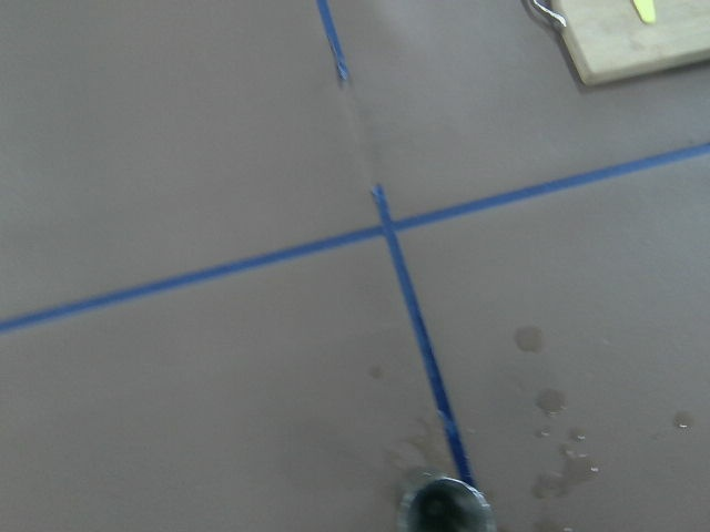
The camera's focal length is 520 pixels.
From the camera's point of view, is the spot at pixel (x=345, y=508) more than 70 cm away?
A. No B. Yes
A
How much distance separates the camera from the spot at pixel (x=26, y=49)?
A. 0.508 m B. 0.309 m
A
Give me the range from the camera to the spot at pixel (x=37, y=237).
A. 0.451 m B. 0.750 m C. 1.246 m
A
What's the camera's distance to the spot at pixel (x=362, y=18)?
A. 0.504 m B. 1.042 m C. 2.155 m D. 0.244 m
A
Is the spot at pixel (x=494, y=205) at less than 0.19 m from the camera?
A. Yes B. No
B
